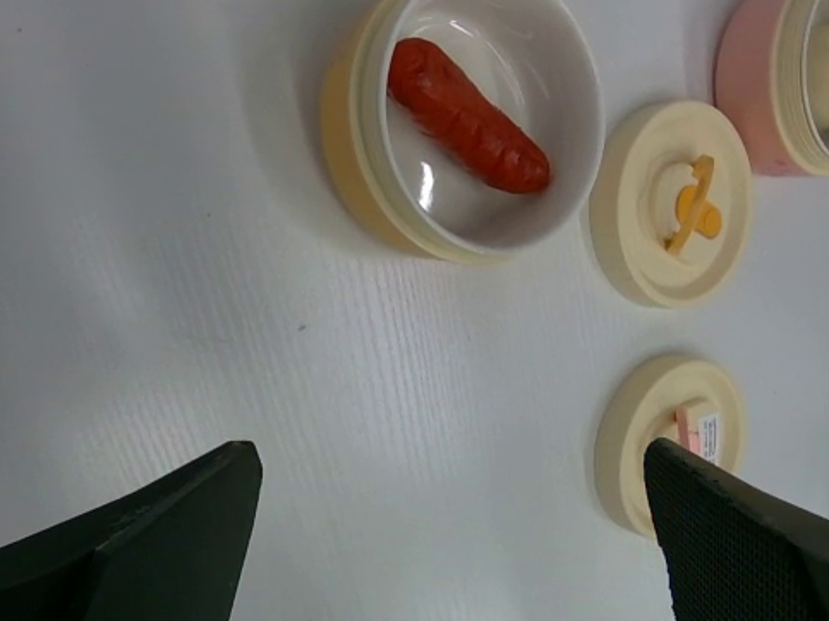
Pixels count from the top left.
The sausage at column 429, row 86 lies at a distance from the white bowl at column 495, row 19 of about 62 mm.
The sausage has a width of 25 mm.
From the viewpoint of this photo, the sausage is 246 mm away.
